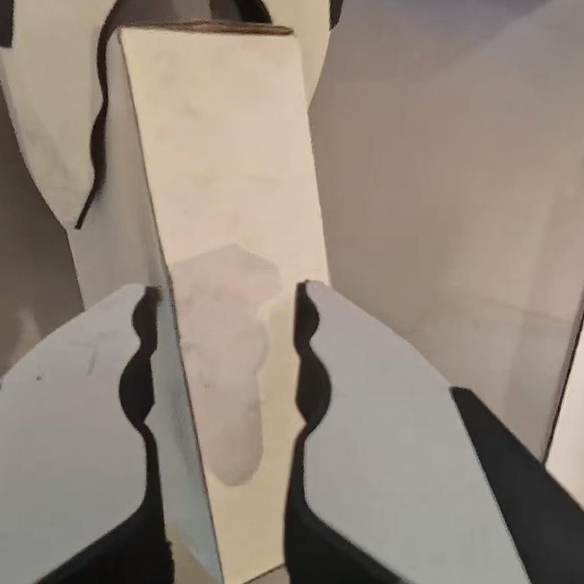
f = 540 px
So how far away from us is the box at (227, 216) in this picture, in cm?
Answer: Estimated at 14.3cm.
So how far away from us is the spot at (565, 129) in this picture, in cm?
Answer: Estimated at 40.0cm.
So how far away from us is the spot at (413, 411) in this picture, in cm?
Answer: Estimated at 9.0cm.
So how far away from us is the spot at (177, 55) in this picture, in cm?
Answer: Estimated at 13.4cm.
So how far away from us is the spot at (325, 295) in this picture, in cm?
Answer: Estimated at 12.0cm.
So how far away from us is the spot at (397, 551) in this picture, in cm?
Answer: Estimated at 6.6cm.
